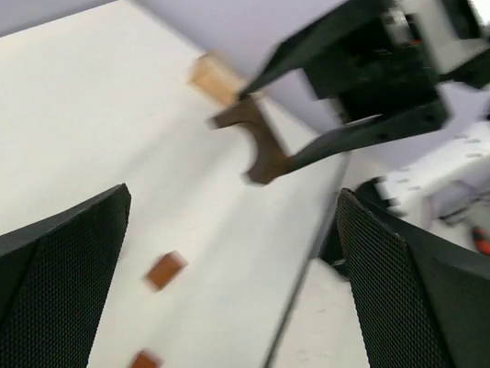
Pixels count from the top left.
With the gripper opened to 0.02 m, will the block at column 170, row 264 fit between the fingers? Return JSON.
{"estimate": false}
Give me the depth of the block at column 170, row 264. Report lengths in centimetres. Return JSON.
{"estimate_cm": 50.5}
